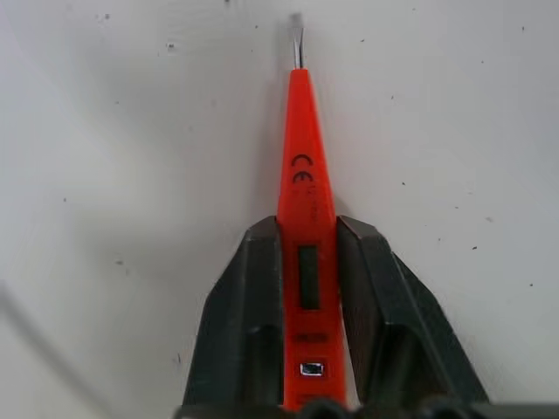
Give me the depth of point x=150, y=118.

9.8 cm.

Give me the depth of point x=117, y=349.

10.1 cm.

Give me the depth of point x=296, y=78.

9.5 cm.

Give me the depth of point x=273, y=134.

9.5 cm.

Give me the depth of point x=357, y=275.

7.6 cm.

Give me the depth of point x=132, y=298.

10.0 cm.

